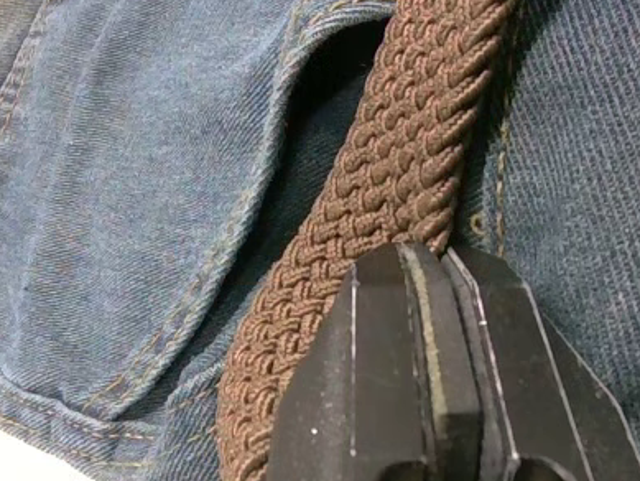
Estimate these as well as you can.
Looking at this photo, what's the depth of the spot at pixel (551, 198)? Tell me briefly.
Around 89 mm.
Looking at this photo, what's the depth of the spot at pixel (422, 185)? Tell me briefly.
Around 94 mm.
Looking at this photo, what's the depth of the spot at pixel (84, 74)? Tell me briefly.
Around 197 mm.
